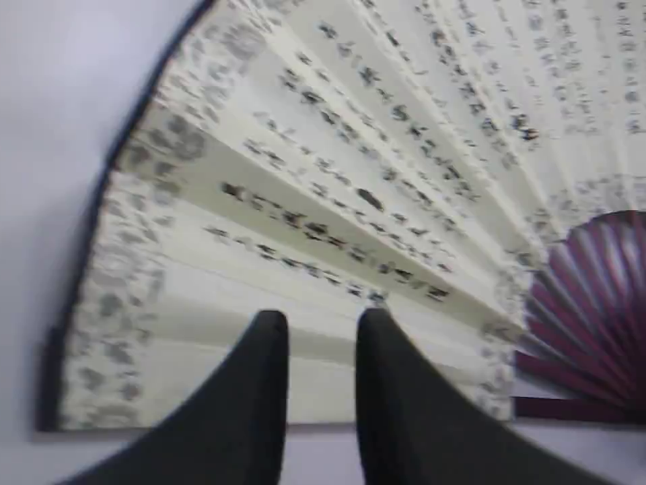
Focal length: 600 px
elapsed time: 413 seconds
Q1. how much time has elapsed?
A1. 413 seconds have elapsed.

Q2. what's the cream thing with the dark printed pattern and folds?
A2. it's an open folding hand fan.

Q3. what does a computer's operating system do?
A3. it manages the hardware and lets other programs run on the computer.

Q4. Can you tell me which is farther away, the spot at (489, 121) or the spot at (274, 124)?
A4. spot at (489, 121)

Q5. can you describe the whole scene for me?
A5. an open hand fan with cream pleats, dark printed writing-like marks and purple-brown ribs lies on a pale, plain surface. two dark gripper fingers reach in from the bottom of the view. the picture is a bit blurry.

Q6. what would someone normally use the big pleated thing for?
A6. cooling yourself by waving it

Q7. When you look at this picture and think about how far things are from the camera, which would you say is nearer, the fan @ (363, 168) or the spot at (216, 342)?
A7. spot at (216, 342)

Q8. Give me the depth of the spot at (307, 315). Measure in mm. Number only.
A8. 255

